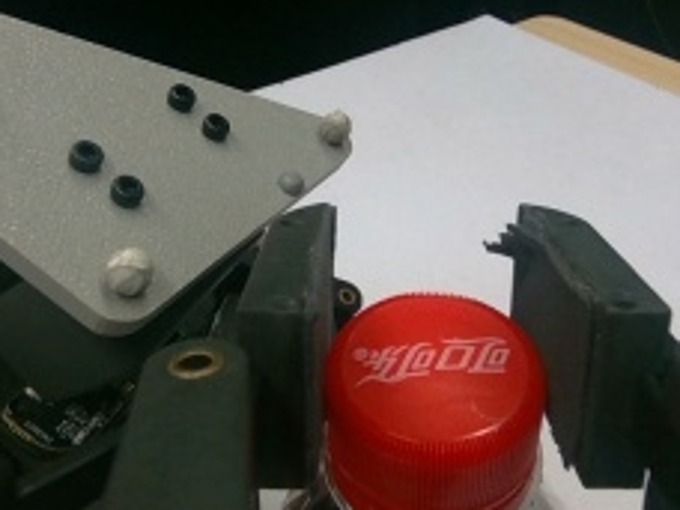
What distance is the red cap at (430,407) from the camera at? Depth: 7.9 centimetres.
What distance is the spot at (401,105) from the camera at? Depth: 51.6 centimetres.
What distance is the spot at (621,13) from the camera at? Depth: 156.6 centimetres.
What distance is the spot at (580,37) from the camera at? Depth: 63.0 centimetres.
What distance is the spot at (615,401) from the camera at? Depth: 7.5 centimetres.
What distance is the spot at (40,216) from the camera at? Depth: 8.1 centimetres.
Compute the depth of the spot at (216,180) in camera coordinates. Roughly 9.7 centimetres.
